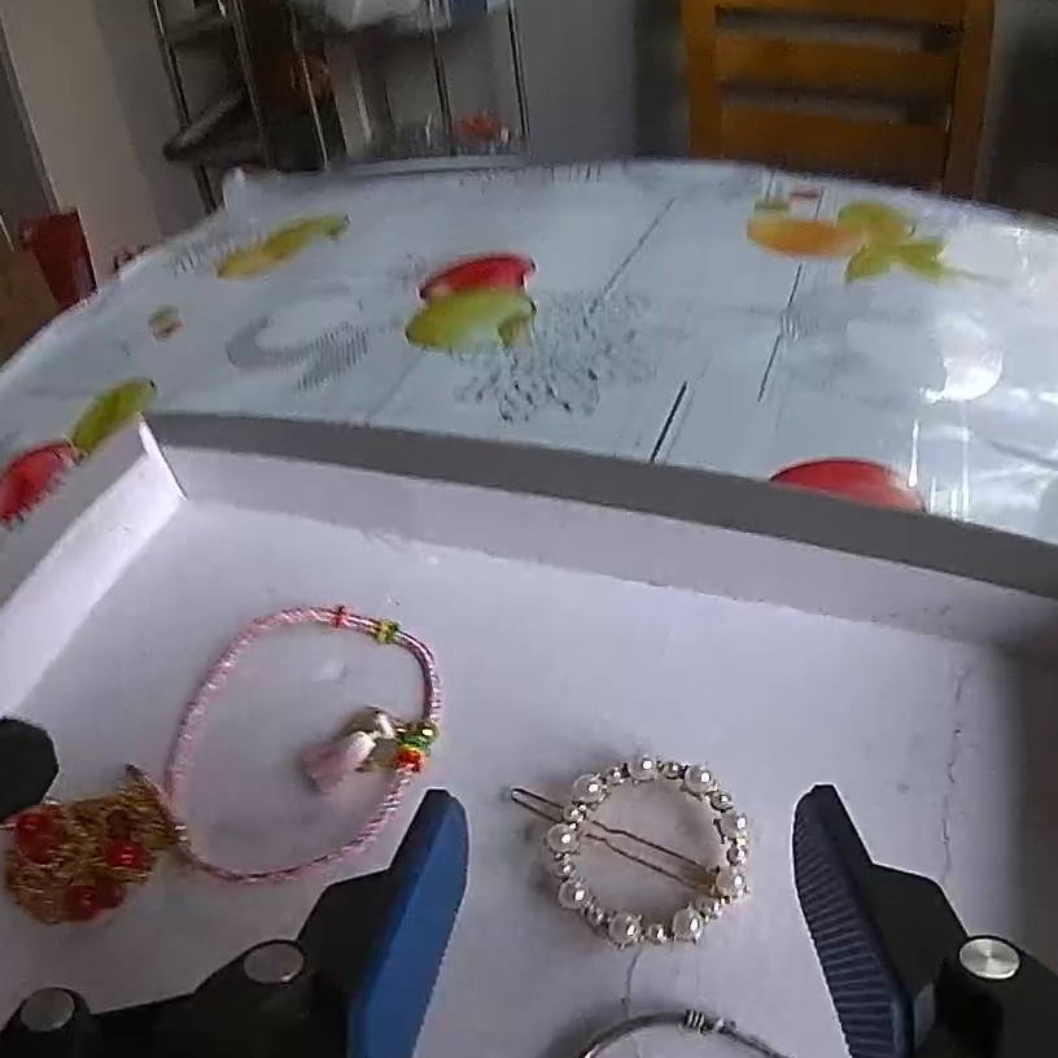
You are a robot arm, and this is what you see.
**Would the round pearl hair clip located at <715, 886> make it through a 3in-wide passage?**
yes

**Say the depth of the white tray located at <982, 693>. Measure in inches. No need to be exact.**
I'd say 7in.

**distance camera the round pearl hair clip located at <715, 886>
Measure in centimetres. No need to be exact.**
It's 15cm away.

